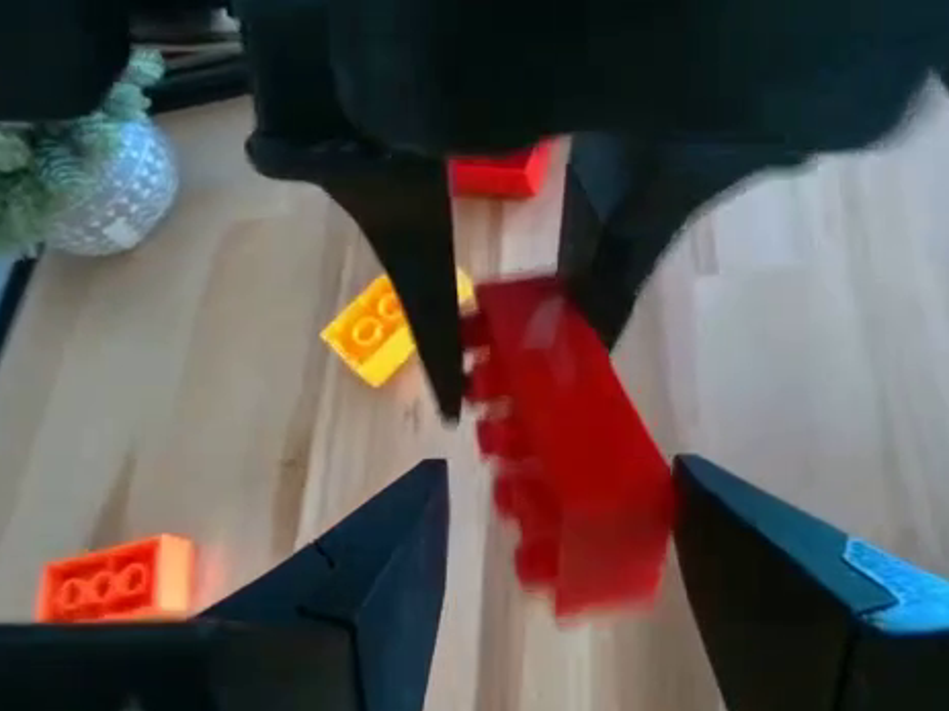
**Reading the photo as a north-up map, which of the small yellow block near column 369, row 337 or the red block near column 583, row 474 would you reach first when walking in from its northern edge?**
the small yellow block

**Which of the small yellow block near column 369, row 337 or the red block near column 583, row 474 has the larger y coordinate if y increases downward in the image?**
the red block

